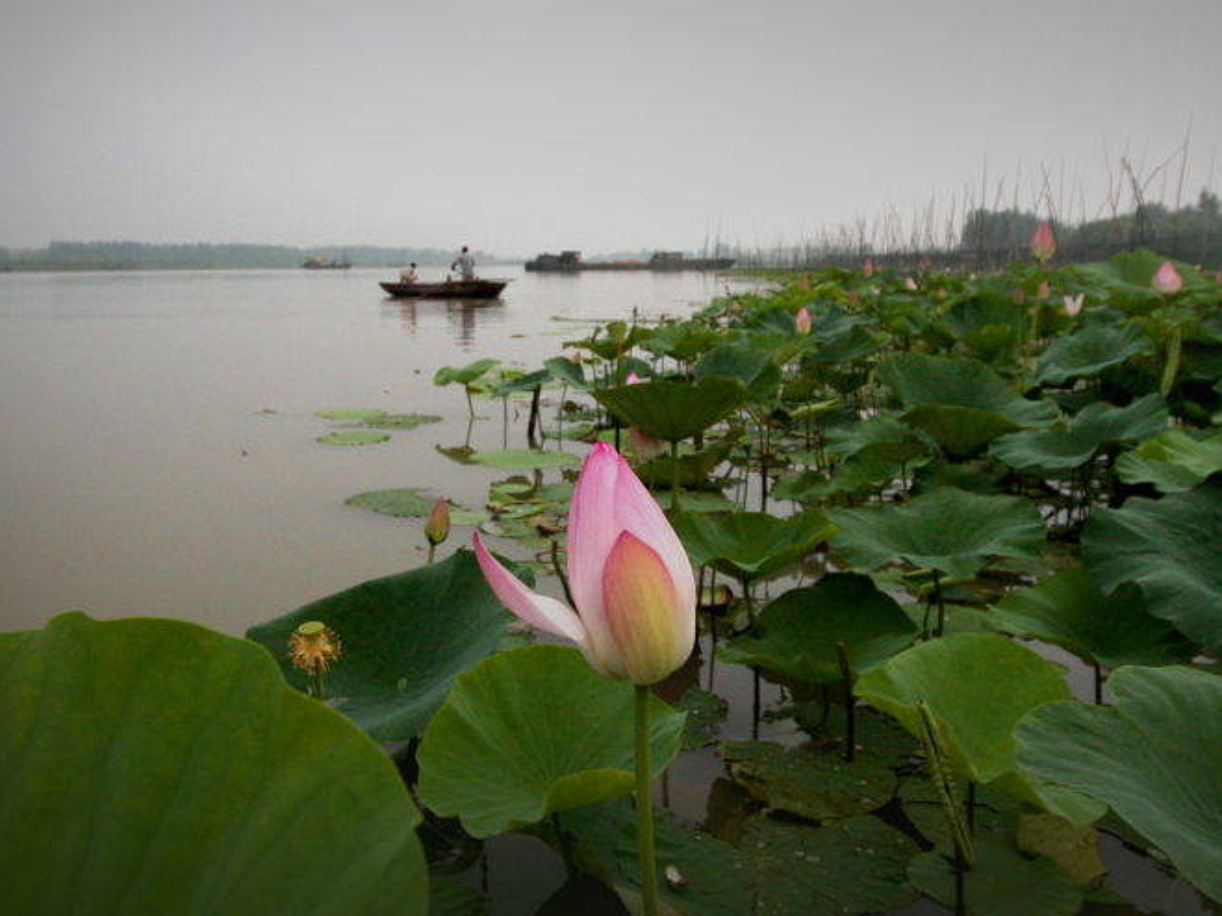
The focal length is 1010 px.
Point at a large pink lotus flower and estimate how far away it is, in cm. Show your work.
Position in the image: (614, 577)
Opposite edges: (585, 460), (644, 683)
Span in pixels = sqrt((644 - 585)^2 + (683 - 460)^2) = 231 px
Real span: about 13.6 cm
Distance from the camera = focal length * real span / span in pixels = 1010 * 13.6 / 231 = 59.5 cm
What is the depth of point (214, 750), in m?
0.545
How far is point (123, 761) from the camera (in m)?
0.539
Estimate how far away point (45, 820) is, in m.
0.516
